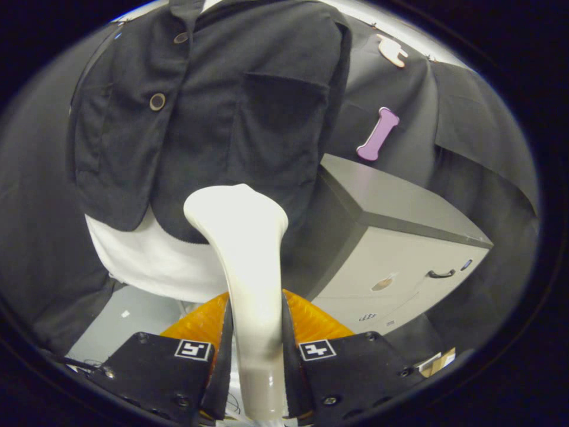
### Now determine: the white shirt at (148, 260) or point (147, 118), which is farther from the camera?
the white shirt at (148, 260)

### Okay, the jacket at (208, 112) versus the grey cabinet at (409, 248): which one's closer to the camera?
the jacket

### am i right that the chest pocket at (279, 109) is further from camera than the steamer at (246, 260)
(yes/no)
yes

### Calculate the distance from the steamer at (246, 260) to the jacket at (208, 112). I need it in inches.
6.7in

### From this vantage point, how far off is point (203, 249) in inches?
9.2in

